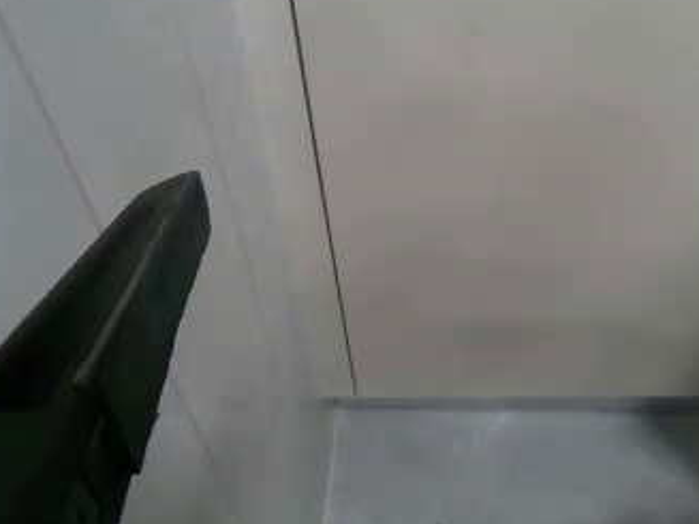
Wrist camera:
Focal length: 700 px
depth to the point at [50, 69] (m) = 0.20
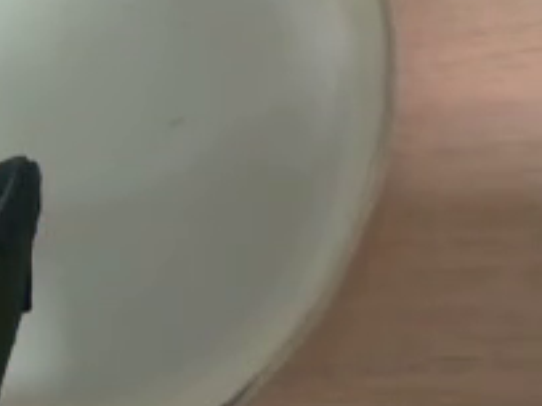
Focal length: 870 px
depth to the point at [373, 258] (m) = 0.17
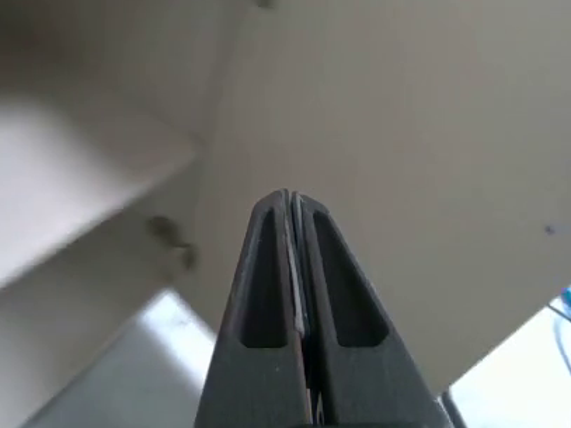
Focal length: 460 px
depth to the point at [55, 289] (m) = 0.64
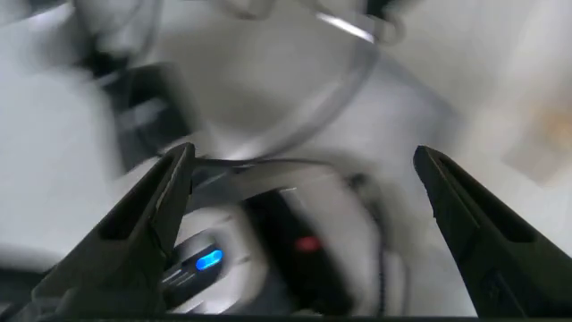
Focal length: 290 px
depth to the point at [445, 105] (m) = 0.62
